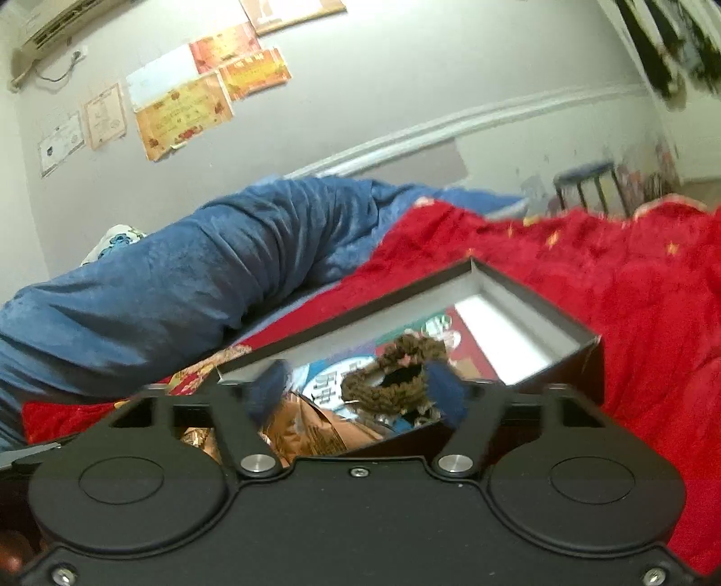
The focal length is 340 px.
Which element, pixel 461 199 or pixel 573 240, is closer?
pixel 573 240

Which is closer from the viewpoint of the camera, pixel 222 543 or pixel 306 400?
pixel 222 543

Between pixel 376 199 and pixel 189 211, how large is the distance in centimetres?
72.4

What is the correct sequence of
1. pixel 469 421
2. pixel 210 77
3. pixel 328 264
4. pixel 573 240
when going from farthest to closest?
pixel 210 77
pixel 328 264
pixel 573 240
pixel 469 421

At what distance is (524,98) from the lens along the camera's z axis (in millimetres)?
1331

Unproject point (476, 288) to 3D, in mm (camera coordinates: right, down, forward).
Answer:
(120, 4, 331)

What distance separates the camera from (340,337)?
1.152ft

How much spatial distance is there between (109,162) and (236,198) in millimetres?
888

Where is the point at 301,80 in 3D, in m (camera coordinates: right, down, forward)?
(-0.231, -0.814, 1.150)

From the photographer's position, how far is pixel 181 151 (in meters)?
1.094

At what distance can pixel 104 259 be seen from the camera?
54.3 cm

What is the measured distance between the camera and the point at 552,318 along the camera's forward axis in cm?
18.1

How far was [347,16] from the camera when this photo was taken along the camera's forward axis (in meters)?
1.146

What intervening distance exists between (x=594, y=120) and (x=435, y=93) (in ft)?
3.492

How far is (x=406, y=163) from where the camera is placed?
4.122ft

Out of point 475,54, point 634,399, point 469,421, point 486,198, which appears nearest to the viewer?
point 469,421

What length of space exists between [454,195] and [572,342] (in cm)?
62.9

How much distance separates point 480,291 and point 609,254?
14.7 cm

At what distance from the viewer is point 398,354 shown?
0.225 meters

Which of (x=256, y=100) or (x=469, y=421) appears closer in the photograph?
(x=469, y=421)

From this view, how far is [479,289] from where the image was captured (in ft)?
1.081

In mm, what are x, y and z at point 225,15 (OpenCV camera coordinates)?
(-597, -1198, 1044)

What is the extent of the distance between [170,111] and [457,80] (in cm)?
123.4
